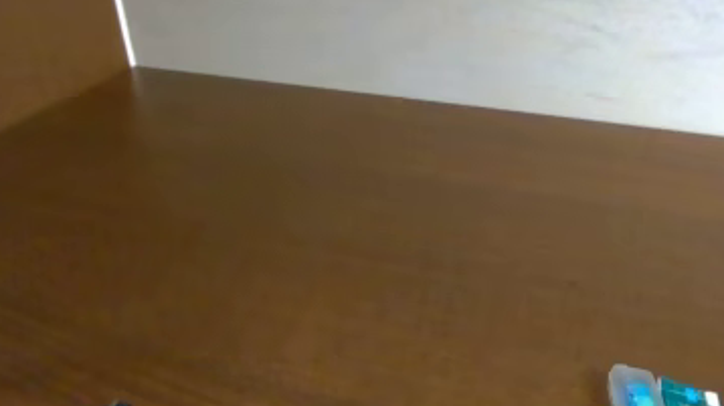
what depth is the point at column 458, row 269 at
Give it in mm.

About 419 mm.

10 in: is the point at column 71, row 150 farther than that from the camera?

Yes

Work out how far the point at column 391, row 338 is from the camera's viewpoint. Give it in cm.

It's about 37 cm away.

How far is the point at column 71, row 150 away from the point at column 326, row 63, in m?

It's about 0.26 m.

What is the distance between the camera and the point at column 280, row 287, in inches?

Estimated at 17 in.

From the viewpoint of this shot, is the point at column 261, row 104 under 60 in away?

Yes

